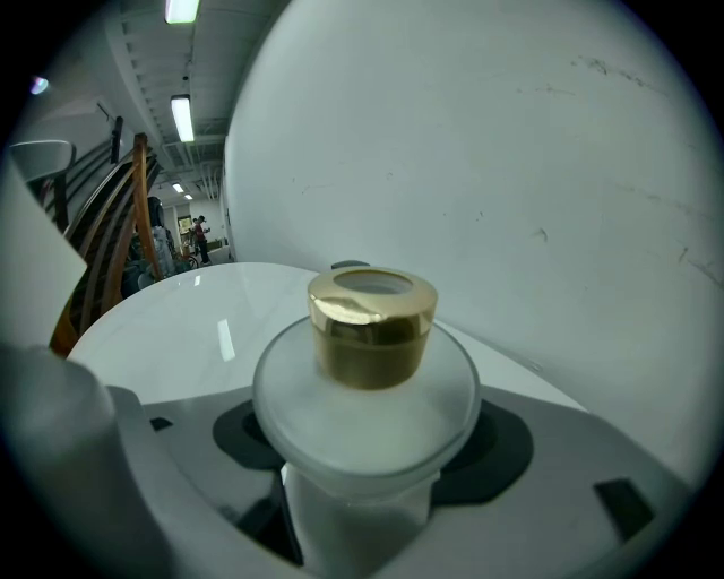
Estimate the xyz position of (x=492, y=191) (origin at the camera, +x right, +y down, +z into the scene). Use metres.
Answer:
(0.127, -0.100, 0.133)

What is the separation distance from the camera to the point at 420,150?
0.168 m

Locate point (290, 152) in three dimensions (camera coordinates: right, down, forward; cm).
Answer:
(-20.7, -38.7, 37.4)

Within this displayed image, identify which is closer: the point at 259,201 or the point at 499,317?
the point at 499,317

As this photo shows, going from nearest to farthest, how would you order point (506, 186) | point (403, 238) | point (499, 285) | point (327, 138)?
point (506, 186), point (499, 285), point (403, 238), point (327, 138)

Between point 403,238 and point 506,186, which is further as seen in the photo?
point 403,238

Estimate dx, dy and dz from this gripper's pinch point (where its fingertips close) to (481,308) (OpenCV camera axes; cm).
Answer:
(14.3, -3.4, 7.1)

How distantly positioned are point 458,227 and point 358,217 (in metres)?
0.166

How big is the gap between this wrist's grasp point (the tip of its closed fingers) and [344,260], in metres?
0.258

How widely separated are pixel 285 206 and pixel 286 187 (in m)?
0.059

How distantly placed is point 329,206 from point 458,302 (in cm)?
29.1

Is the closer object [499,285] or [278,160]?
[499,285]

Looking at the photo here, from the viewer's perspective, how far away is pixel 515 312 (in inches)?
5.89

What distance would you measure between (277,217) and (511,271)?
25.90 inches

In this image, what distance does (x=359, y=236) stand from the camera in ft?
0.944

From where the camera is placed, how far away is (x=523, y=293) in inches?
5.49

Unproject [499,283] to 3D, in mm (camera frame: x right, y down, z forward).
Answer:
(143, -9, 156)

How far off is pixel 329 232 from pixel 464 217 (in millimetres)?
260

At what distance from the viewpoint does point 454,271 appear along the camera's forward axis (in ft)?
0.625

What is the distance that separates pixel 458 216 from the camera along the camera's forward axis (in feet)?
0.548

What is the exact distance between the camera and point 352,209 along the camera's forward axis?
0.280 metres

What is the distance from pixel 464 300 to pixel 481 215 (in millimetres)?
99

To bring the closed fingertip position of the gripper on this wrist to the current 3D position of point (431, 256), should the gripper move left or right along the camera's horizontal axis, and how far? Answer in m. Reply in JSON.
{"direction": "right", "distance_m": 0.091}

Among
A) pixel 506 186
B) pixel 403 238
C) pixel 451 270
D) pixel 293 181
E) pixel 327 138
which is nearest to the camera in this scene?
pixel 506 186

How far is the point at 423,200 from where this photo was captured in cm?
19.0

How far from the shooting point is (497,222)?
0.461ft
